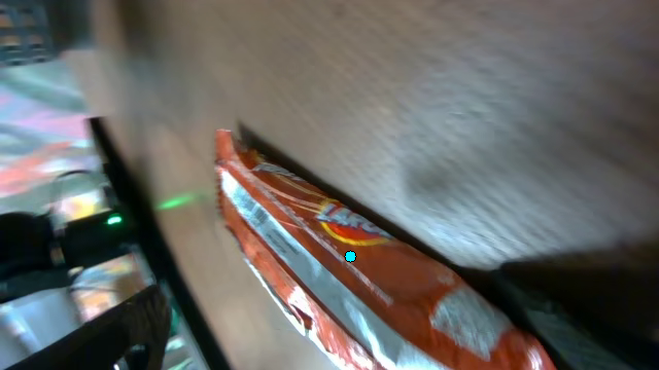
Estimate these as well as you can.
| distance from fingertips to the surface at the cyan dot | 2.1 cm. |
